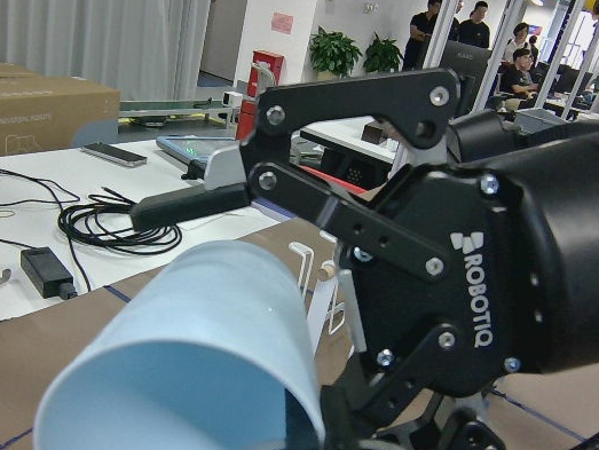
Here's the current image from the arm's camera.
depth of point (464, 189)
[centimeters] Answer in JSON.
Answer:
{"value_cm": 16.4}
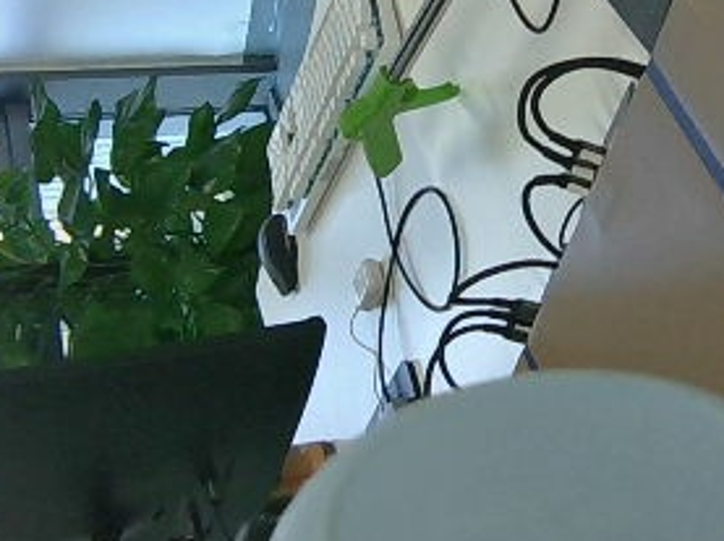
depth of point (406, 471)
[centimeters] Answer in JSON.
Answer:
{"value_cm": 12.8}
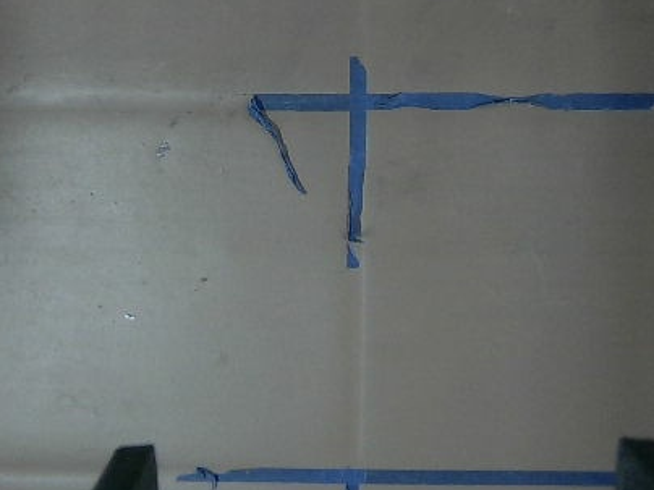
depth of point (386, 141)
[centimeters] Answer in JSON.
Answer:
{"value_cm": 45.0}
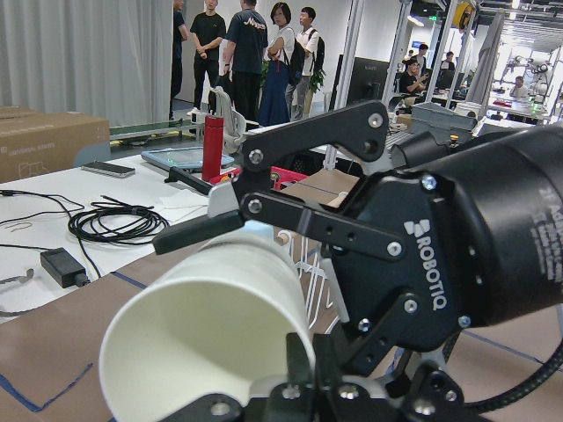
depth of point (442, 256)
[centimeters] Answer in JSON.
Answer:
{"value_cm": 16.8}
